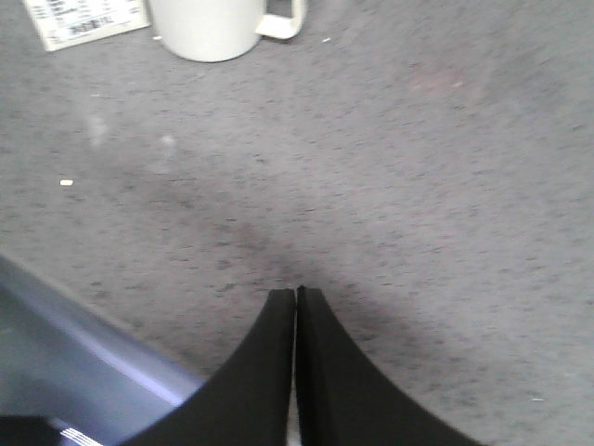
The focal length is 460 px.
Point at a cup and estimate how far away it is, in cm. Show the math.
Pixel: (199, 30)
Endpoints: (157, 31), (298, 31)
Apparent span = 298 - 157 = 141 px
True span ~ 9.4 cm
Depth = focal length * true span / apparent span = 460 * 9.4 / 141 = 30.7 cm
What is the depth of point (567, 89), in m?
0.327
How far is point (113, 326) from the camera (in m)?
0.217
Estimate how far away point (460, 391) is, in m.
0.213
